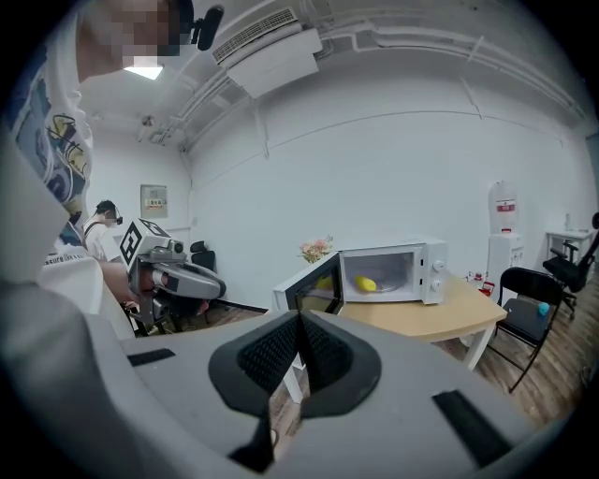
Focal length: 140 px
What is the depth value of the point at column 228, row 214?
about 6.2 feet

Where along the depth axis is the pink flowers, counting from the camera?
about 2.4 feet

